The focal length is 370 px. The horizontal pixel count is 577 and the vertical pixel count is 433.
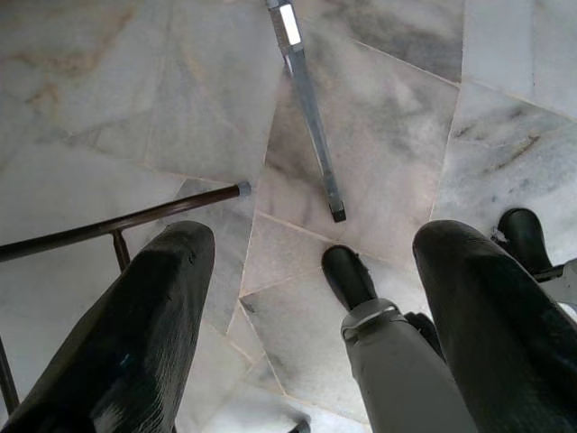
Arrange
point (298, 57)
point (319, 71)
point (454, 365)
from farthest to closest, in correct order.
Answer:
point (319, 71), point (298, 57), point (454, 365)

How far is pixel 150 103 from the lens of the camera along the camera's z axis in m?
0.680

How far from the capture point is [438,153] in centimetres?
64.8

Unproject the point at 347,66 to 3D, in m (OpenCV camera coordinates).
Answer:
(0.096, -0.266, 0.650)

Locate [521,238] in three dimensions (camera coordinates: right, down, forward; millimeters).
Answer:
(384, 36, 620)

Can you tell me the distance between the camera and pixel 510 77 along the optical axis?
633mm

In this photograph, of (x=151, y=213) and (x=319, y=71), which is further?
(x=319, y=71)

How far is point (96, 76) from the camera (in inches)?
27.04

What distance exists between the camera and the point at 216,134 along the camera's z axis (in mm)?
673

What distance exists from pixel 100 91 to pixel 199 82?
192 mm

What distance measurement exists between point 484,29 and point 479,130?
0.564 ft

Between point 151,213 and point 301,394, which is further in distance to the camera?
point 301,394

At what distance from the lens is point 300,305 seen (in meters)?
0.675

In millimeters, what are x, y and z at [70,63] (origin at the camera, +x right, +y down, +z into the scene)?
(-420, -289, 691)

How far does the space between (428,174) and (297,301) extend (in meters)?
0.326

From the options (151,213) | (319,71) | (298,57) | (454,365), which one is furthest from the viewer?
(319,71)

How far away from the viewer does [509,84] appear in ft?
2.080

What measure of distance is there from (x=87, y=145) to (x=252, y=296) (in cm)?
42.4

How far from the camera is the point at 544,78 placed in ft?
2.066

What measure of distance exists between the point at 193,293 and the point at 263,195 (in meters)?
0.592

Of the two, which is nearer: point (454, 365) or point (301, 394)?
point (454, 365)

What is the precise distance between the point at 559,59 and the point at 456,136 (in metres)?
0.210

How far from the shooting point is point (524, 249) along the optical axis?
0.616m
